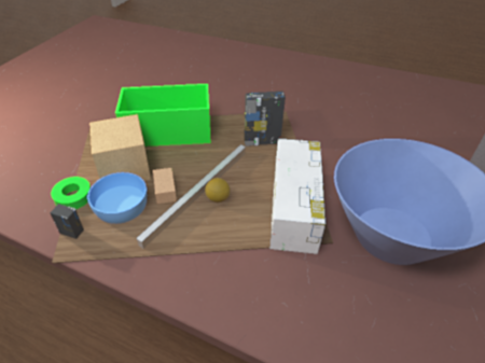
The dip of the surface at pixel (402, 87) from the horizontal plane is 0 deg.
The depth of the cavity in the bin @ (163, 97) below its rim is 8 centimeters.
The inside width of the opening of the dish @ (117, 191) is 10 centimeters.
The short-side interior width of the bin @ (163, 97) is 9 centimeters.
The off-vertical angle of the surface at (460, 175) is 25 deg.
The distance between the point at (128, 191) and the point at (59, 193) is 12 centimeters.
